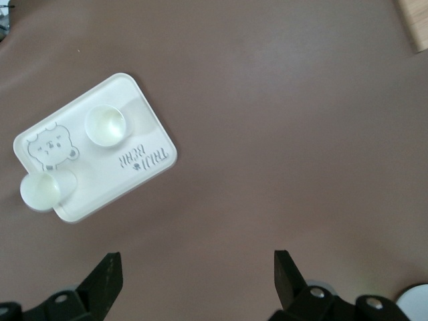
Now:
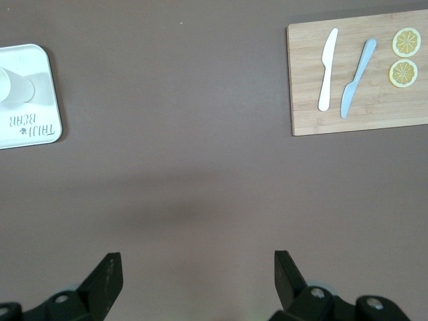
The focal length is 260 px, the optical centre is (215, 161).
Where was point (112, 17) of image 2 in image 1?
[182, 11]
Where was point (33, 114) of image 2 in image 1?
[140, 146]
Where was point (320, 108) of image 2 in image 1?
out of view
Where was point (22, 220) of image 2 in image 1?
[168, 256]
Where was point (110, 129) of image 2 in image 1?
[223, 127]
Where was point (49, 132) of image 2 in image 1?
[163, 157]
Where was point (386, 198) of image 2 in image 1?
out of view
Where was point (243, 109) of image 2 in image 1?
[353, 48]
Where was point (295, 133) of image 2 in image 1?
[422, 48]
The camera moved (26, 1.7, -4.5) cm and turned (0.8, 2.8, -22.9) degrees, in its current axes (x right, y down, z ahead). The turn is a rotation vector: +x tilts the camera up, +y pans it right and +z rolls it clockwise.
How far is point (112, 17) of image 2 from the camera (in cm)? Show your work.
Same point in image 1: (182, 11)
Lens distortion: small
With the camera's turn undone = (182, 11) rotated by (-0.8, -2.8, 22.9) degrees = (230, 12)
Shift in x = 230 − 112 = 118 px
Pixels from centre = 230 − 215 = 15 px
Depth = (focal length × move right − pixels from centre × move ahead) ÷ shift = (260 × 26 − 15 × (-4.5)) ÷ 118 = (6760 − (-67.5)) ÷ 118 = 6827.5 ÷ 118 = 57.9 cm
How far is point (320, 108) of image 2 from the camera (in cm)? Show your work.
Same point in image 1: out of view, so can't triangulate
Depth by eye ≈ 56.7 cm
